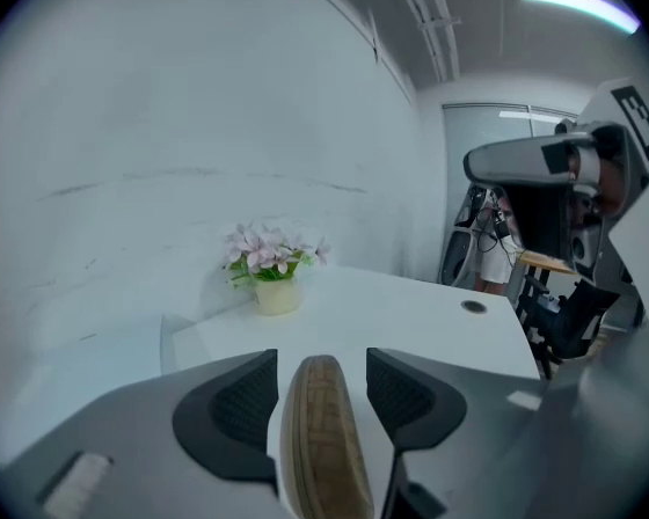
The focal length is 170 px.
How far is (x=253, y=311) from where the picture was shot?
1.236 ft

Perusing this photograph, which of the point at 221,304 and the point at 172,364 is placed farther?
the point at 221,304

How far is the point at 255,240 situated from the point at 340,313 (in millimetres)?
228

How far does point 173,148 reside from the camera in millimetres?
238

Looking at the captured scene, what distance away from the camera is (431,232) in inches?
79.78

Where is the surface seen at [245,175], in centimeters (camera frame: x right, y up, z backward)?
(-18.2, 19.7, -36.6)

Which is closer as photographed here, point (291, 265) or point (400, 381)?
point (400, 381)

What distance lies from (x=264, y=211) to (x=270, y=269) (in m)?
0.17

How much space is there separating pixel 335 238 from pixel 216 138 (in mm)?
487

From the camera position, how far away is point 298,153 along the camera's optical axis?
0.47 meters

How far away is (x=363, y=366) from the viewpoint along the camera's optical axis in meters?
0.22

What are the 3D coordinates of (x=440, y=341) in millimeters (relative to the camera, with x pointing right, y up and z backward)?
(202, -138, -253)

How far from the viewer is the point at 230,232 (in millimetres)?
361

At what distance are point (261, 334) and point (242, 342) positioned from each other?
37 millimetres

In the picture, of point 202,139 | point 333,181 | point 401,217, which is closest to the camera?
point 202,139

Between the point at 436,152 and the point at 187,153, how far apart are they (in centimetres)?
238.3

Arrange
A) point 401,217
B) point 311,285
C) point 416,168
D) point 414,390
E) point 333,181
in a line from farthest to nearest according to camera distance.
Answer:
point 416,168, point 401,217, point 333,181, point 311,285, point 414,390

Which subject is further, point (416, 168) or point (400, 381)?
point (416, 168)

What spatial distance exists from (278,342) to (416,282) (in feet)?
1.42

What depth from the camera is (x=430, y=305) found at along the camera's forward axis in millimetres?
367

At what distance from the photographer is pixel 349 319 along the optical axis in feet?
1.12

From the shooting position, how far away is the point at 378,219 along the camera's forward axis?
94.2cm

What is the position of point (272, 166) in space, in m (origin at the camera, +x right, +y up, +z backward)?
(-0.132, 0.244, -0.418)
